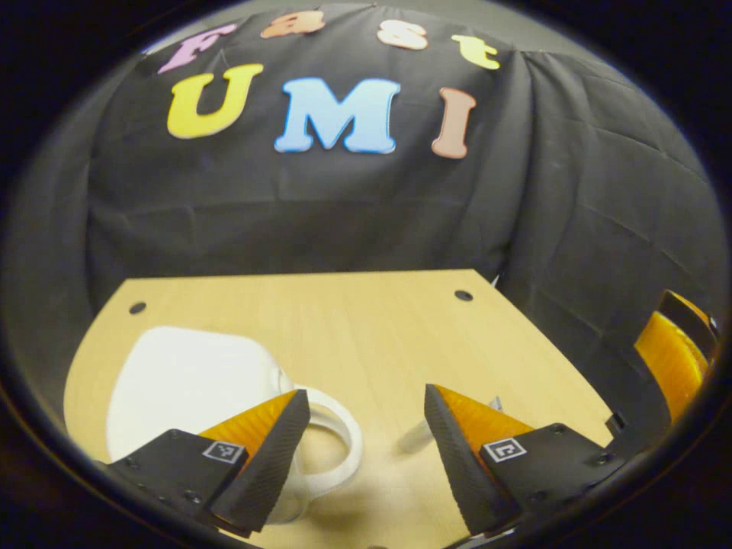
<question>Of the two, the point at [567, 266] and the point at [399, 338], which one is farther back?</question>
<answer>the point at [567, 266]</answer>
<question>Depth estimate for the wooden table at [351, 320], please. Use centimetres.</question>
<answer>about 56.2 centimeters</answer>
<question>What depth would a depth sensor at the camera report for the point at [349, 202]? Use centimetres.</question>
<answer>about 81.2 centimeters</answer>
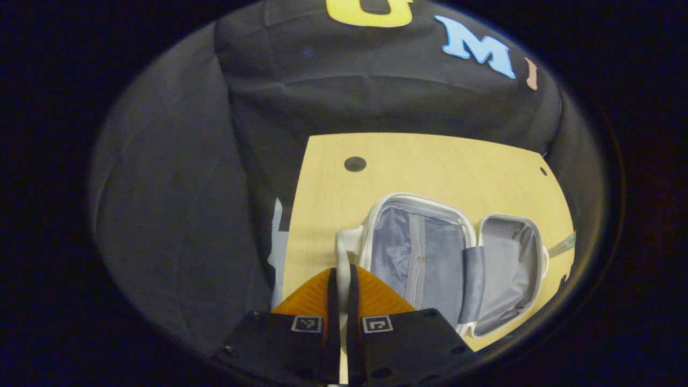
<question>Of the two, the point at [416, 107] and the point at [418, 185], which one is farther back?</question>
<answer>the point at [416, 107]</answer>
<question>Depth estimate for the wooden table at [430, 166], please. Use centimetres.</question>
<answer>about 47.8 centimeters</answer>
<question>What depth would a depth sensor at the camera report for the point at [321, 301]? Use centimetres.</question>
<answer>about 8.8 centimeters</answer>
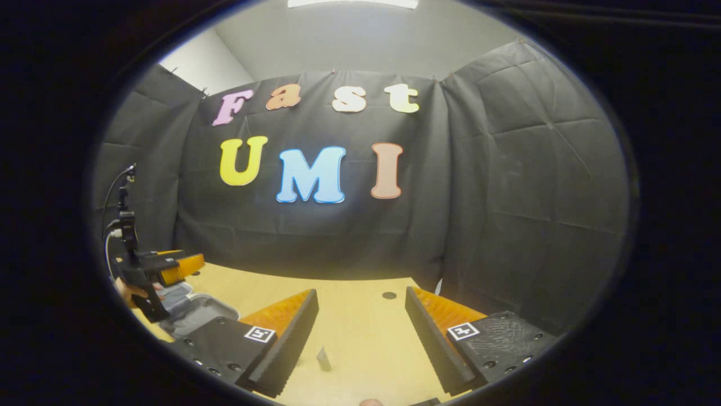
<question>Of the two, the point at [232, 107] and the light wooden table at [360, 316], which one is farther back?</question>
<answer>the point at [232, 107]</answer>
<question>Depth estimate for the point at [261, 159], please. Use centimetres.</question>
<answer>about 75.7 centimeters</answer>
<question>What depth would a depth sensor at the camera report for the point at [379, 142]? Use centimetres.</question>
<answer>about 78.6 centimeters</answer>
